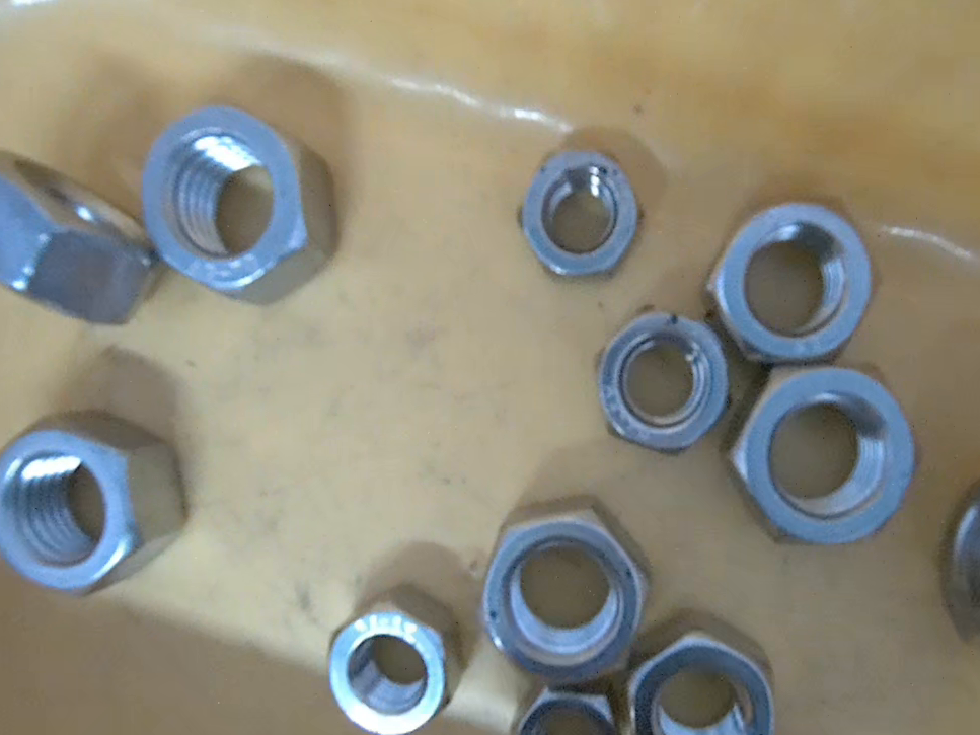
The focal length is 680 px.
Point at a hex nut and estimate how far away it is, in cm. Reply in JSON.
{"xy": [87, 442], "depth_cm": 10.3}
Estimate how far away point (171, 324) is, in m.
0.109
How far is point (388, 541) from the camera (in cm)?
11.0
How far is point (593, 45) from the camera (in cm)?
9.8
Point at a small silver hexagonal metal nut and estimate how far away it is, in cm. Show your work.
Pixel: (575, 654)
Endpoints: (535, 675), (597, 504)
Span in pixels = √((597 − 535)² + (675 − 504)²) = 182 px
Real span ≈ 2.6 cm
Depth = focal length × real span ÷ span in pixels = 680 × 2.6 ÷ 182 = 9.7 cm
